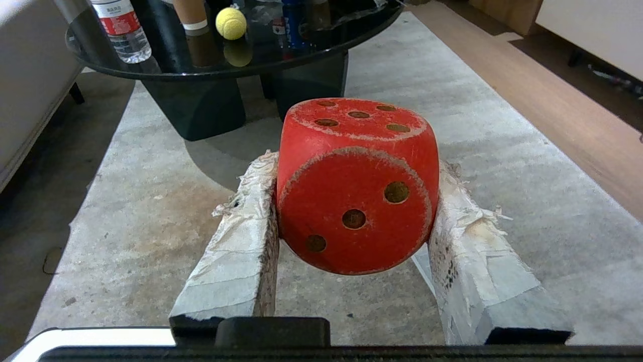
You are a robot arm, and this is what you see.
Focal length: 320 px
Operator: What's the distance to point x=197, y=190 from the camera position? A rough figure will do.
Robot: The depth is 39 inches.
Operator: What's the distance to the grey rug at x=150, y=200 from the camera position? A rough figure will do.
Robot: The depth is 39 inches.
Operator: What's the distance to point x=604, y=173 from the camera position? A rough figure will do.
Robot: The depth is 37 inches.
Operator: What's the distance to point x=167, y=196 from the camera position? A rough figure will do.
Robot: The depth is 39 inches.
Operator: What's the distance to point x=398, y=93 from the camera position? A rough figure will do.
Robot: The depth is 51 inches.
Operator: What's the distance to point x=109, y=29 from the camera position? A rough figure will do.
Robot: The depth is 24 inches.
